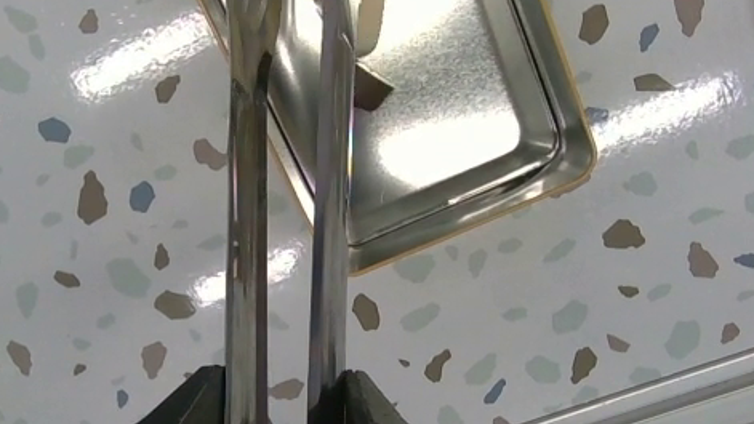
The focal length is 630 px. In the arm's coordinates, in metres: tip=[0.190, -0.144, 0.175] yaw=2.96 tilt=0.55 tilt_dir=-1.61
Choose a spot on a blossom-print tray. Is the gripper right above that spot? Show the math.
Blossom-print tray: at (479, 133)
Spot straight below the gripper: (325, 227)
Error right in the picture ≈ 0.070 m
Error up in the picture ≈ 0.046 m
Picture right, in the arm's axes = (cos(yaw), sin(yaw)) = (cos(2.96), sin(2.96)) = (-0.984, 0.181)
Picture up, in the arm's axes = (-sin(yaw), cos(yaw)) = (-0.181, -0.984)
Move = error right * picture right + error up * picture up = 0.070 * (-0.984, 0.181) + 0.046 * (-0.181, -0.984) = (-0.077, -0.033) m
New position = tip + move = (0.190, -0.144) + (-0.077, -0.033) = (0.113, -0.177) m
Distance to move = sqrt((-0.077)^2 + (-0.033)^2) = 0.084 m
Lined up (within 0.02 m)? 0.084 >= 0.02, so no
